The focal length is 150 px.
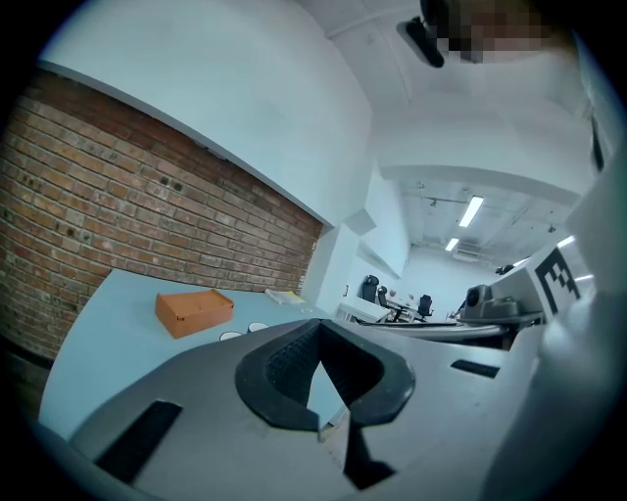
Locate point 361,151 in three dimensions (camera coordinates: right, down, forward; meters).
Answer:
(0.471, -1.022, 1.327)

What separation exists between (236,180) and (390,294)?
11.753 feet

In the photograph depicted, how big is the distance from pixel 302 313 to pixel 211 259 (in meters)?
0.604

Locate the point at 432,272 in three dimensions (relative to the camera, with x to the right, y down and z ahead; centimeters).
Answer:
(436.8, 84.7, 465.2)

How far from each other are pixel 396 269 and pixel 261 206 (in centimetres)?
373.1

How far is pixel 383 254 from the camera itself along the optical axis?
2.393 metres

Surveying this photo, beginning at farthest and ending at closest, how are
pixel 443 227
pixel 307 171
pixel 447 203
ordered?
1. pixel 443 227
2. pixel 447 203
3. pixel 307 171

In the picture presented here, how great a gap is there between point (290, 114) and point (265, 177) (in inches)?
16.98

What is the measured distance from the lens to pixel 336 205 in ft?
3.877

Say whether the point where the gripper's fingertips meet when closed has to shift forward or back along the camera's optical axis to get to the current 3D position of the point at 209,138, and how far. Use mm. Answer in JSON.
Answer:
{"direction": "forward", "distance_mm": 337}

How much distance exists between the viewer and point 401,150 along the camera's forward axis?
1.127 m

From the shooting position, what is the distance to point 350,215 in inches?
46.74

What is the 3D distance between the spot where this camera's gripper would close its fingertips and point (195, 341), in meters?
0.457

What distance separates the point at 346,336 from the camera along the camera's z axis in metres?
0.084

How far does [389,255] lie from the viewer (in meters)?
2.722

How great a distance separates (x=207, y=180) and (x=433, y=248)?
257.67 inches

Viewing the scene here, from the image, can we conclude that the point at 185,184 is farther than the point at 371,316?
No

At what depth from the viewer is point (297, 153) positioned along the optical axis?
79.5cm

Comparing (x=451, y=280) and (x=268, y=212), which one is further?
(x=451, y=280)

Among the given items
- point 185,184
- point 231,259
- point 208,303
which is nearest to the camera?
point 208,303

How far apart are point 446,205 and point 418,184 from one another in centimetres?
110.1

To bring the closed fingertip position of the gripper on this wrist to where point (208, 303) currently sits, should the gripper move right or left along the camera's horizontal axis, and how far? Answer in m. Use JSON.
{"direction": "left", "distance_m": 0.376}

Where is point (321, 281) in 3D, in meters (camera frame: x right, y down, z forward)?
(0.053, 0.255, 1.179)

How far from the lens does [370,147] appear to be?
1.346 meters

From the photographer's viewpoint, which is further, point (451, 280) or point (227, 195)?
point (451, 280)

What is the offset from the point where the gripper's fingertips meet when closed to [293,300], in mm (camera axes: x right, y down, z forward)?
(-160, 302, 880)

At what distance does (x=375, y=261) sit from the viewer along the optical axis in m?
2.650
